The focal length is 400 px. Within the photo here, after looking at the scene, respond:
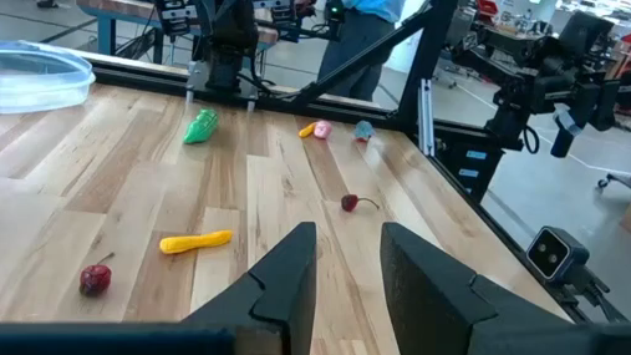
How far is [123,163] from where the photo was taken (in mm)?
470

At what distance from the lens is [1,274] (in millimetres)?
294

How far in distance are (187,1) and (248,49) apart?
12.8cm

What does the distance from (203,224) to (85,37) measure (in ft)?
12.02

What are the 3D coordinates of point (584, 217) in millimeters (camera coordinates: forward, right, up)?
(2667, 1803, -267)

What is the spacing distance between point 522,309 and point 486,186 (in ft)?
2.92

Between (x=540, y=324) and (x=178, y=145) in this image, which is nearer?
(x=540, y=324)

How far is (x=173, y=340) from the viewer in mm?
36

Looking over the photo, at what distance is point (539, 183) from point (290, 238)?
339.1 centimetres

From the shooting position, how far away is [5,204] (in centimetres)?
36.2

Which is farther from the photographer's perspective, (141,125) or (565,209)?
(565,209)

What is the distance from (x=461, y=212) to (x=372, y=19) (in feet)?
4.12

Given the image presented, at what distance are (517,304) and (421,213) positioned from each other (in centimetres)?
47.3

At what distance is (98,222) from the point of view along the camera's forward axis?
37.0 cm

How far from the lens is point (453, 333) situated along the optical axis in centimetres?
6.4

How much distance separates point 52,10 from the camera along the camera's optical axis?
3896mm

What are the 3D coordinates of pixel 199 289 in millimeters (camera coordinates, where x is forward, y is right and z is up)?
(324, -93, -90)

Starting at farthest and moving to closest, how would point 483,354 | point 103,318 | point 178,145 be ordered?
point 178,145, point 103,318, point 483,354

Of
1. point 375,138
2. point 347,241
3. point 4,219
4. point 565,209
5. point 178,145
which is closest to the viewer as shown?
point 4,219

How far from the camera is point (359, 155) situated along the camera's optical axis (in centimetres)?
65.5

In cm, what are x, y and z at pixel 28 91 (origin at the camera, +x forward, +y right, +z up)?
(52.5, -37.7, 11.3)

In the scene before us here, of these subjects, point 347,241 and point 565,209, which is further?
point 565,209

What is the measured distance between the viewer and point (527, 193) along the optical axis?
9.255ft
